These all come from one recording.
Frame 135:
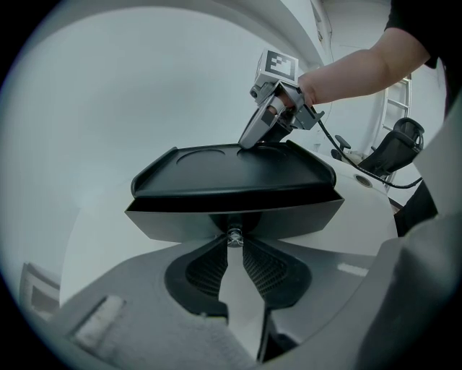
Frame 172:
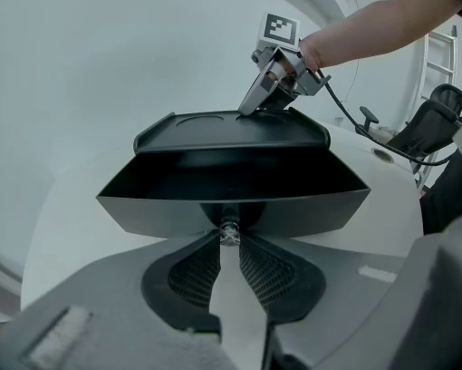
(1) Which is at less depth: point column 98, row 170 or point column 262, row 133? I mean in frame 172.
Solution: Between point column 98, row 170 and point column 262, row 133, the one more in the foreground is point column 262, row 133.
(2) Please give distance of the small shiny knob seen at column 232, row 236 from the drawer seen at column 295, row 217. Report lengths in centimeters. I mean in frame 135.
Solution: The straight-line distance between the small shiny knob seen at column 232, row 236 and the drawer seen at column 295, row 217 is 7.4 centimetres.
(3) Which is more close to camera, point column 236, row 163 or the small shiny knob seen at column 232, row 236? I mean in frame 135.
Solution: Comparing how far point column 236, row 163 and the small shiny knob seen at column 232, row 236 are from the camera, the nearer is the small shiny knob seen at column 232, row 236.
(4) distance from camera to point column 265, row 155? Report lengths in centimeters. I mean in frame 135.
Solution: Along the camera's viewing axis, point column 265, row 155 is 17.6 centimetres out.
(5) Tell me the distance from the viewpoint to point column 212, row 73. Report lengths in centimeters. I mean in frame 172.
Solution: From the lens, point column 212, row 73 is about 35.3 centimetres away.
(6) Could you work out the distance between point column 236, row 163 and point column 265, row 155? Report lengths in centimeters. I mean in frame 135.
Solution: The distance separating point column 236, row 163 and point column 265, row 155 is roughly 5.7 centimetres.
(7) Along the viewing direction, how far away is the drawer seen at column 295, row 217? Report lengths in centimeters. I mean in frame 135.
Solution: The camera is separated from the drawer seen at column 295, row 217 by 11.2 centimetres.
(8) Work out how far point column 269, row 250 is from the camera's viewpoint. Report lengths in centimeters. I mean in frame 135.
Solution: Point column 269, row 250 has a depth from the camera of 7.8 centimetres.
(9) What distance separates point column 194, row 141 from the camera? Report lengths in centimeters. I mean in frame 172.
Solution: The depth of point column 194, row 141 is 16.2 centimetres.
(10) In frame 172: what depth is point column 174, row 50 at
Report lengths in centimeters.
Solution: The distance between the camera and point column 174, row 50 comes out to 24.9 centimetres.
